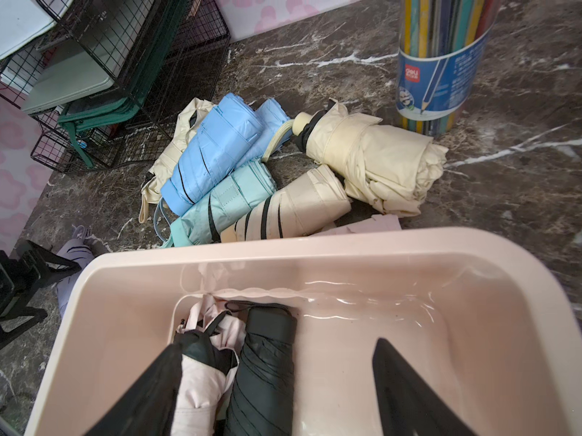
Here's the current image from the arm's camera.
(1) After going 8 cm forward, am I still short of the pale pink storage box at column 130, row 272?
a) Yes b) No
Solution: a
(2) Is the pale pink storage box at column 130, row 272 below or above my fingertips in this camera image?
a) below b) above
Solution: b
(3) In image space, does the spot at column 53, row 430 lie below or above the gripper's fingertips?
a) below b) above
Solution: a
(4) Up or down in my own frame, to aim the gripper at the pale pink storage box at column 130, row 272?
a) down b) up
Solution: a
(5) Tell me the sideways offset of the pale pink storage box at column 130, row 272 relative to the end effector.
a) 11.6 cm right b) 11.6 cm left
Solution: b
